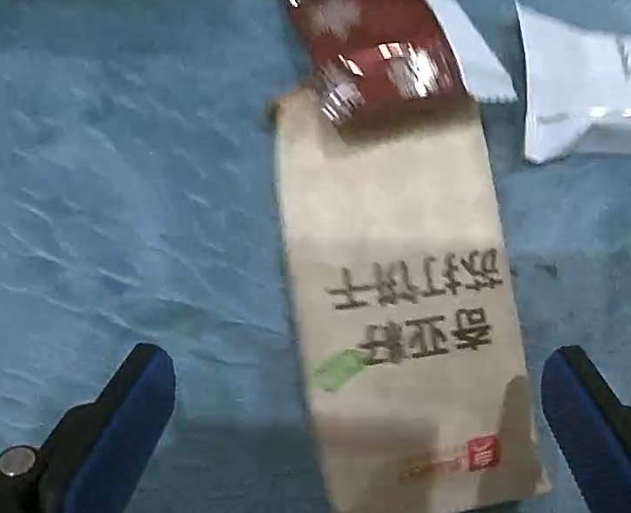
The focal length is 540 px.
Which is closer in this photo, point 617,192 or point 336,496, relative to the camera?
point 336,496

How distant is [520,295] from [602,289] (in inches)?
1.05

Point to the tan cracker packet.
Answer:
(400, 310)

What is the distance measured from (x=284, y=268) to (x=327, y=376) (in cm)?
2.9

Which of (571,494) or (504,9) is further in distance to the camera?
(504,9)

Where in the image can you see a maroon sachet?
[356, 21]

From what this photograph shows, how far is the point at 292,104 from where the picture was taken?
0.132 meters

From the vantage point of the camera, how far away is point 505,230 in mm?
139

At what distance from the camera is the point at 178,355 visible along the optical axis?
12.9cm

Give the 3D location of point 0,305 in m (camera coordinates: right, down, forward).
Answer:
(-0.085, 0.015, 0.128)

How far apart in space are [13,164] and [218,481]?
10.2 centimetres

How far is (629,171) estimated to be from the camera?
0.144m

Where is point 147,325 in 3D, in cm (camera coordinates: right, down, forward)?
(-4.2, 1.8, 13.0)

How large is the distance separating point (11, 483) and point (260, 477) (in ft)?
0.224

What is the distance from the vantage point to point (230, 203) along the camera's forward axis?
136mm

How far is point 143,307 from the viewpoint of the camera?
13.0cm

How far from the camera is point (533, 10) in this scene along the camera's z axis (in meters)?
0.151

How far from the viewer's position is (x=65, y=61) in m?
0.142
